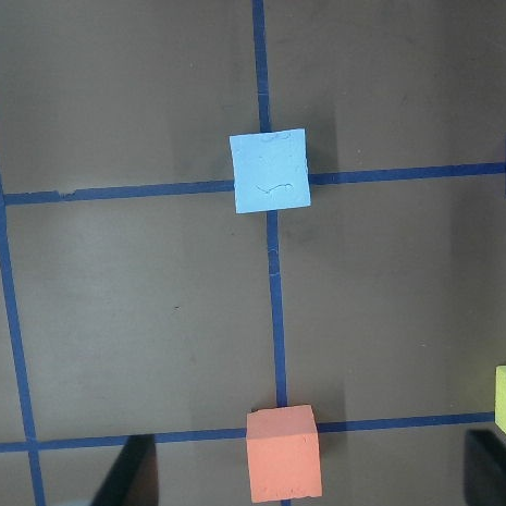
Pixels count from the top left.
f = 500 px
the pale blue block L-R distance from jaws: 12 mm to the left
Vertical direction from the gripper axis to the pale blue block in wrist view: up
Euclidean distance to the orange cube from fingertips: 289 mm
